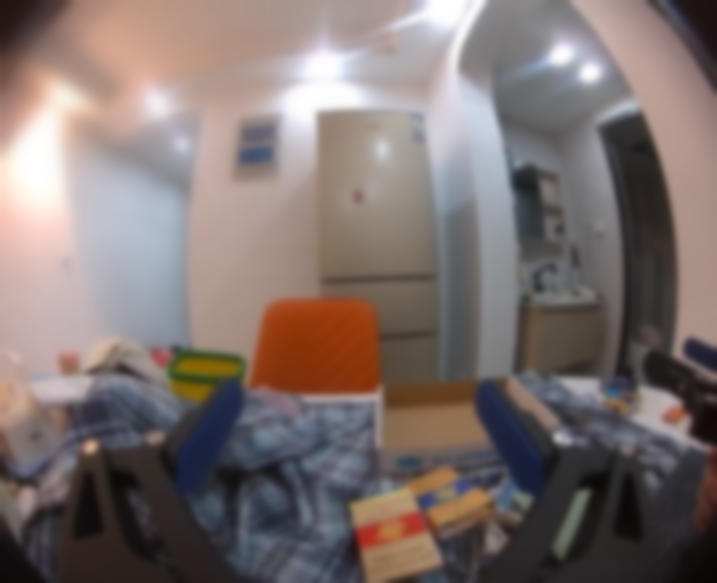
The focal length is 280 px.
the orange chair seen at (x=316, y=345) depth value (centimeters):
73
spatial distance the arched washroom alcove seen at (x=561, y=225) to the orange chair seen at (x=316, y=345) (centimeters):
208
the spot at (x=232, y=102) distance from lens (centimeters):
148
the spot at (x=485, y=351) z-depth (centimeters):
126
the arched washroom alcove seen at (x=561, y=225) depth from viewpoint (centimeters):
167
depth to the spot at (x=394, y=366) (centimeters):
116
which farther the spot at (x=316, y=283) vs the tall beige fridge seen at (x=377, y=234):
spot at (x=316, y=283)
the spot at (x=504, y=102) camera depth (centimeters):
147
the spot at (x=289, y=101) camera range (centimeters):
152
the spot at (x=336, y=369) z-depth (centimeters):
71
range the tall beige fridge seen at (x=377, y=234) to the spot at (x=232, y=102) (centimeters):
158
